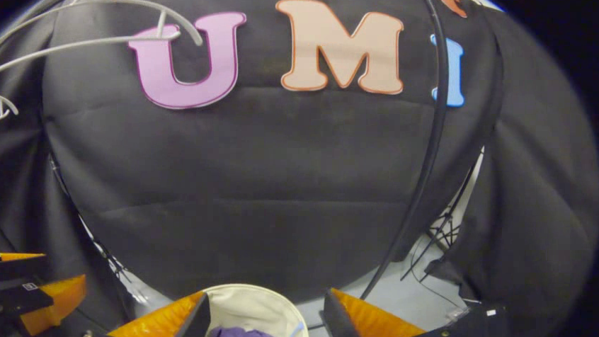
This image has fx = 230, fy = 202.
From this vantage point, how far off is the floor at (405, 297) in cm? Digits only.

103.1

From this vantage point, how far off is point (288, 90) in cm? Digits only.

51.9

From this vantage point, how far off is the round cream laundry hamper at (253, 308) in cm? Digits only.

55.5

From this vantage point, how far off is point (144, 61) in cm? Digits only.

41.6

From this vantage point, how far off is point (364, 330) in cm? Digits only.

8.3

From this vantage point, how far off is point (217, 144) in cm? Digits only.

54.4

